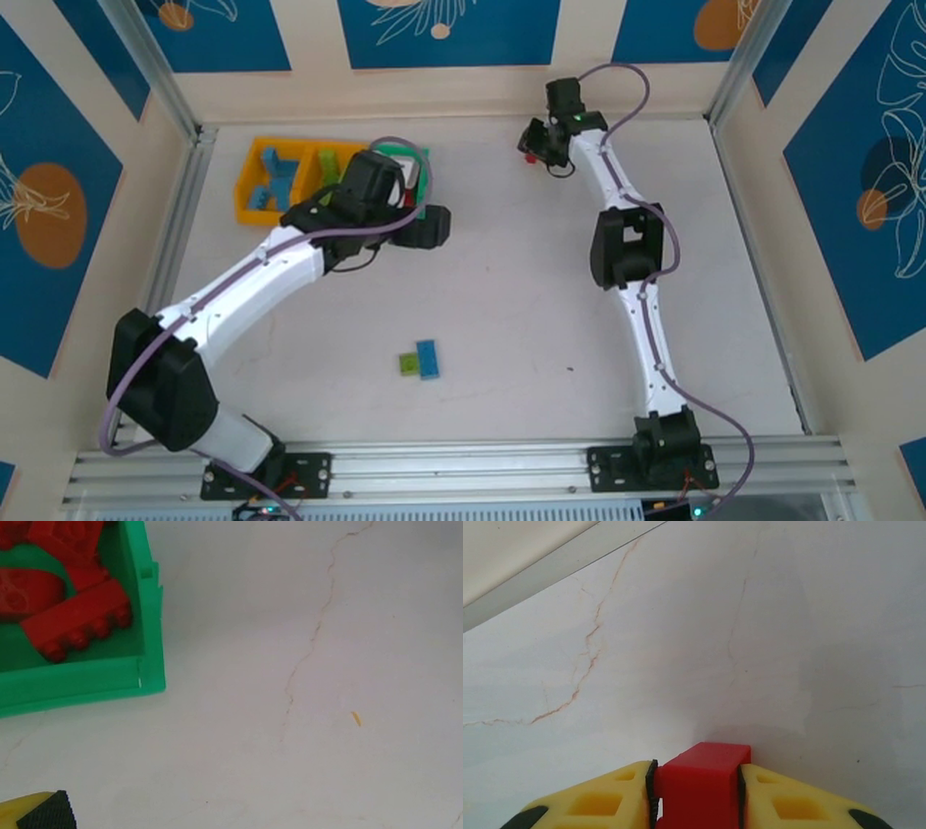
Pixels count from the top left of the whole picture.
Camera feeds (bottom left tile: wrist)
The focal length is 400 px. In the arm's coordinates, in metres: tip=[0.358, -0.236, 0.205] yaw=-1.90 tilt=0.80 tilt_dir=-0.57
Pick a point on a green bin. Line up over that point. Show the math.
Green bin: at (140, 572)
Going straight down, the gripper lands at: (202, 802)
Offset right in the picture ≈ -0.045 m
Offset up in the picture ≈ 0.120 m
Picture right, in the arm's axes = (cos(yaw), sin(yaw)) = (cos(-1.90), sin(-1.90)) = (-0.323, -0.946)
Picture up, in the arm's axes = (-sin(yaw), cos(yaw)) = (0.946, -0.323)
Move = offset right · picture right + offset up · picture up = -0.045 · (-0.323, -0.946) + 0.120 · (0.946, -0.323) = (0.128, 0.004) m
Goal = tip + move = (0.358, -0.236) + (0.128, 0.004) = (0.486, -0.232) m
Length of the move = √(0.128² + 0.004²) = 0.128 m
Lined up before moving (within 0.02 m)? 0.128 ≥ 0.02, so no
